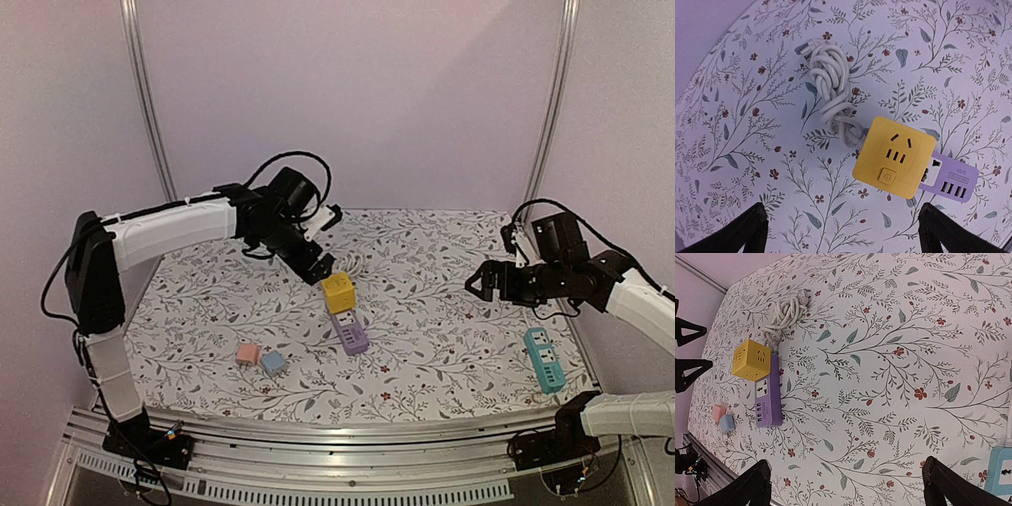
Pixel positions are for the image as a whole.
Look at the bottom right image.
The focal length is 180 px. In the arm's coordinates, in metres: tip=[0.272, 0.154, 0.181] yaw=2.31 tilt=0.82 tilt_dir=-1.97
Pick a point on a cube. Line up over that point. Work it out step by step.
Cube: at (751, 360)
Going straight down, the gripper lands at: (895, 444)
Gap right in the picture ≈ -0.225 m
Gap up in the picture ≈ 0.145 m
Picture right, in the arm's axes = (cos(yaw), sin(yaw)) = (cos(2.31), sin(2.31)) = (-0.674, 0.739)
Picture up, in the arm's axes = (-sin(yaw), cos(yaw)) = (-0.739, -0.674)
Move = gap right × picture right + gap up × picture up = -0.225 × (-0.674, 0.739) + 0.145 × (-0.739, -0.674) = (0.044, -0.264) m
New position = tip + move = (0.272, 0.154) + (0.044, -0.264) = (0.316, -0.110) m
Distance to move = √(0.044² + (-0.264)²) = 0.268 m
Lined up before the move (within 0.02 m)? 0.268 ≥ 0.02, so no
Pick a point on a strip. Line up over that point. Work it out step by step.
Strip: at (769, 397)
Going straight down, the gripper lands at: (895, 444)
Gap right in the picture ≈ -0.224 m
Gap up in the picture ≈ 0.085 m
Picture right, in the arm's axes = (cos(yaw), sin(yaw)) = (cos(2.31), sin(2.31)) = (-0.674, 0.739)
Picture up, in the arm's axes = (-sin(yaw), cos(yaw)) = (-0.739, -0.674)
Move = gap right × picture right + gap up × picture up = -0.224 × (-0.674, 0.739) + 0.085 × (-0.739, -0.674) = (0.088, -0.223) m
New position = tip + move = (0.272, 0.154) + (0.088, -0.223) = (0.360, -0.069) m
Distance to move = √(0.088² + (-0.223)²) = 0.240 m
Lined up before the move (within 0.02 m)? 0.240 ≥ 0.02, so no
